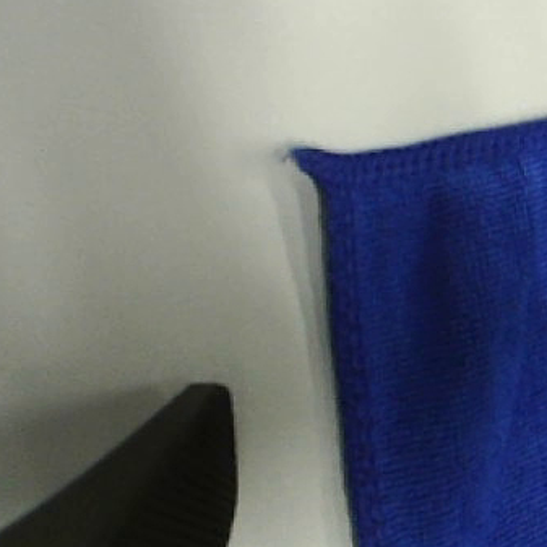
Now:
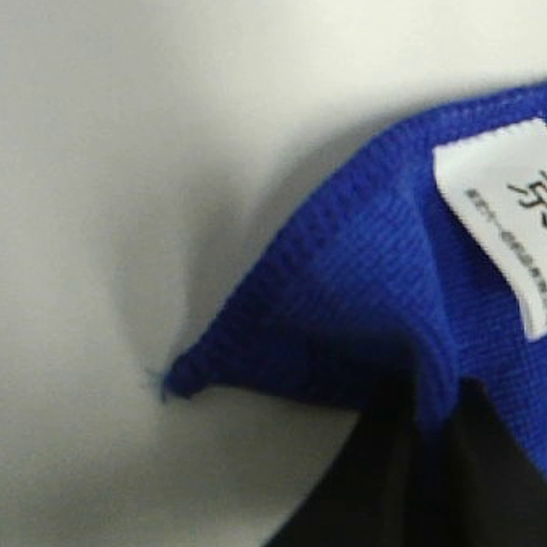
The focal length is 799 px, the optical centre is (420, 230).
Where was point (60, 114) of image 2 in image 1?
[348, 96]
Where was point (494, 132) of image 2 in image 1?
out of view
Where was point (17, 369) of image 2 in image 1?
[305, 286]
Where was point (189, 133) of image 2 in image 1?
[431, 118]
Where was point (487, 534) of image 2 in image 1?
on the gripper
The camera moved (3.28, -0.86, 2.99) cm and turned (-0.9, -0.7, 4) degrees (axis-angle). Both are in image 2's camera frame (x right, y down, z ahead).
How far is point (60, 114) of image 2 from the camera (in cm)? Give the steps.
In image 1: (348, 96)
Lens distortion: small
Without the rotation = (348, 96) rotated by (0.9, 0.7, -4) degrees = (348, 88)
Shift in x = 348 - 60 = 288 px
Pixels from centre = 348 - 420 = -72 px
Depth = (focal length * move right - pixels from centre * move ahead) / shift = (799 * 3.28 - (-72) * 2.99) / 288 = (2620.72 - (-215.28)) / 288 = 2836 / 288 = 9.8 cm
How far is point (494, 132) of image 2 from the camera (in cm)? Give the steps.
In image 1: out of view, so can't triangulate
Depth by eye ~ 12.4 cm
